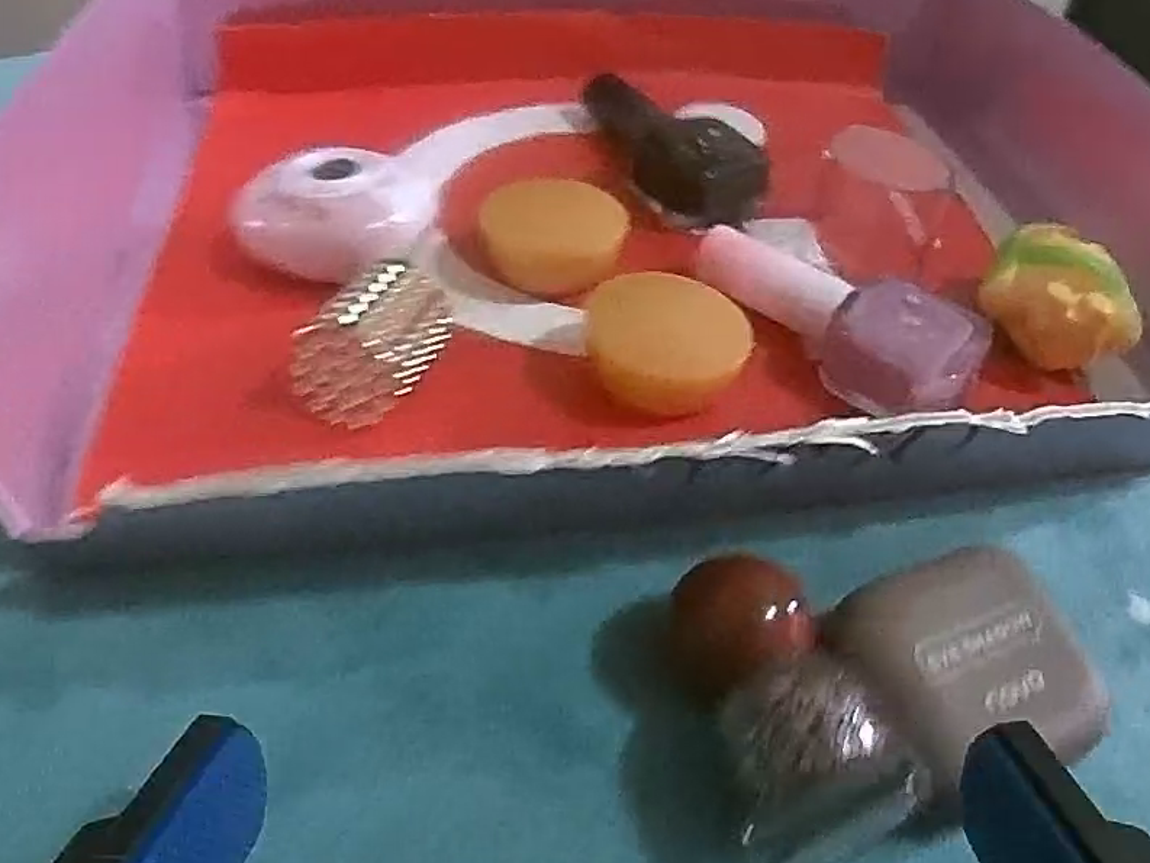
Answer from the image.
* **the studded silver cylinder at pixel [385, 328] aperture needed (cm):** 2.4
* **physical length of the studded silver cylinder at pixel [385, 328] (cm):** 3.8
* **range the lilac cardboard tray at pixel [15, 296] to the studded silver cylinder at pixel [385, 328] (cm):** 7.9
